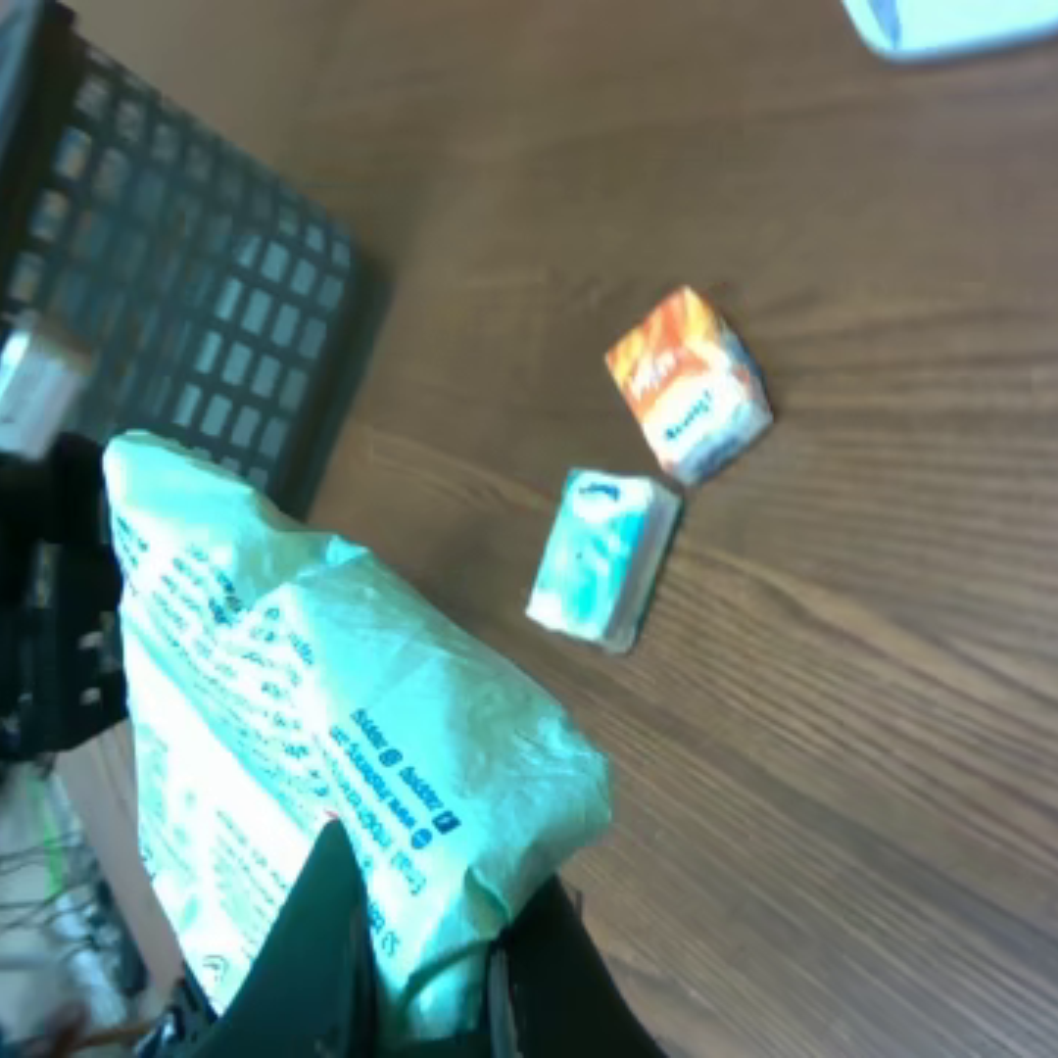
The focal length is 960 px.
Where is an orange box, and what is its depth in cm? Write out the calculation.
Position in the image: (686, 371)
Edge pixels: (638, 419), (745, 348)
Size in pixels = sqrt((745 - 638)^2 + (419 - 348)^2) = 128 px
Actual size: about 5.4 cm
Distance = focal length * actual size / size in pixels = 960 * 5.4 / 128 = 40.5 cm
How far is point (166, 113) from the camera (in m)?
0.545
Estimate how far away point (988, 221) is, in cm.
35.7
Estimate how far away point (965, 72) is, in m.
0.384
